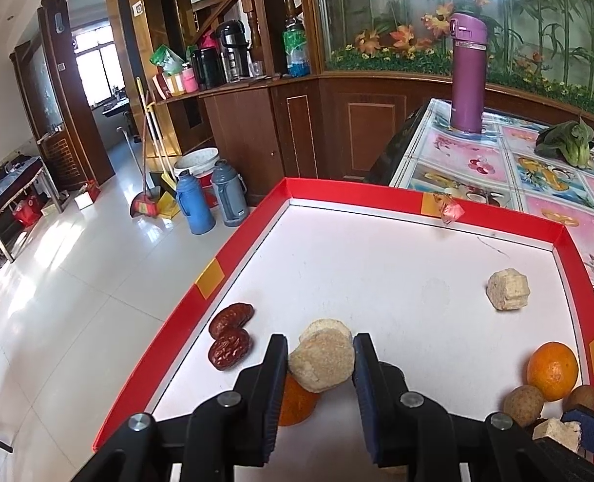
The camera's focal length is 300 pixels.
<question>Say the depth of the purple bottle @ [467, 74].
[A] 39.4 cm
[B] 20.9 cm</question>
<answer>A</answer>
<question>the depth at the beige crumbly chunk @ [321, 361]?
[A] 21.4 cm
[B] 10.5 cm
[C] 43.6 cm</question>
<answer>B</answer>
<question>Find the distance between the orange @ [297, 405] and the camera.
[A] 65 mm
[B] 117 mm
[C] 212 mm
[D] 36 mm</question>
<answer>B</answer>
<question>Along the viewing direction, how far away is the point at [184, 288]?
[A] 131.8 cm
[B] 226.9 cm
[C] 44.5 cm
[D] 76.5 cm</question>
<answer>A</answer>
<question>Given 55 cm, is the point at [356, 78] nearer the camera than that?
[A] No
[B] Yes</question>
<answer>A</answer>
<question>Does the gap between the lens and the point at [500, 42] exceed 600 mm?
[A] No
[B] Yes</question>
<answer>B</answer>
